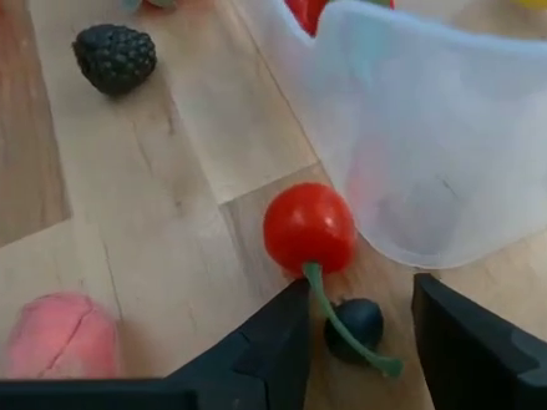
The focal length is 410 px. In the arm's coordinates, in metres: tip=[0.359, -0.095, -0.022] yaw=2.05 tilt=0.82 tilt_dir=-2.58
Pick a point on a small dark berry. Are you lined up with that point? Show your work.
Small dark berry: at (355, 320)
Spot straight below the gripper: (365, 295)
Offset right in the picture ≈ -0.004 m
Offset up in the picture ≈ -0.007 m
Picture right, in the arm's axes = (cos(yaw), sin(yaw)) = (cos(2.05), sin(2.05)) = (-0.461, 0.887)
Picture up, in the arm's axes = (-sin(yaw), cos(yaw)) = (-0.887, -0.461)
Move = offset right × picture right + offset up × picture up = -0.004 × (-0.461, 0.887) + (-0.007) × (-0.887, -0.461) = (0.008, 0.000) m
Goal = tip + move = (0.359, -0.095) + (0.008, 0.000) = (0.367, -0.095) m
Distance to move = √(0.008² + 0.000²) = 0.008 m
Lined up (within 0.02 m)? 0.008 < 0.02, so yes
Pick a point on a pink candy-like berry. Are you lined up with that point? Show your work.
Pink candy-like berry: at (62, 337)
Spot straight below the gripper: (365, 295)
Offset right in the picture ≈ -0.068 m
Offset up in the picture ≈ -0.014 m
Picture right, in the arm's axes = (cos(yaw), sin(yaw)) = (cos(2.05), sin(2.05)) = (-0.461, 0.887)
Picture up, in the arm's axes = (-sin(yaw), cos(yaw)) = (-0.887, -0.461)
Move = offset right × picture right + offset up × picture up = -0.068 × (-0.461, 0.887) + (-0.014) × (-0.887, -0.461) = (0.044, -0.054) m
Goal = tip + move = (0.359, -0.095) + (0.044, -0.054) = (0.403, -0.149) m
Distance to move = √(0.044² + (-0.054)²) = 0.070 m
Lined up (within 0.02 m)? 0.070 ≥ 0.02, so no
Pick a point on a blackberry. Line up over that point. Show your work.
Blackberry: at (115, 56)
Spot straight below the gripper: (365, 295)
Offset right in the picture ≈ -0.084 m
Offset up in the picture ≈ 0.082 m
Picture right, in the arm's axes = (cos(yaw), sin(yaw)) = (cos(2.05), sin(2.05)) = (-0.461, 0.887)
Picture up, in the arm's axes = (-sin(yaw), cos(yaw)) = (-0.887, -0.461)
Move = offset right × picture right + offset up × picture up = -0.084 × (-0.461, 0.887) + 0.082 × (-0.887, -0.461) = (-0.034, -0.112) m
Goal = tip + move = (0.359, -0.095) + (-0.034, -0.112) = (0.325, -0.207) m
Distance to move = √((-0.034)² + (-0.112)²) = 0.117 m
Lined up before the move (within 0.02 m)? 0.117 ≥ 0.02, so no
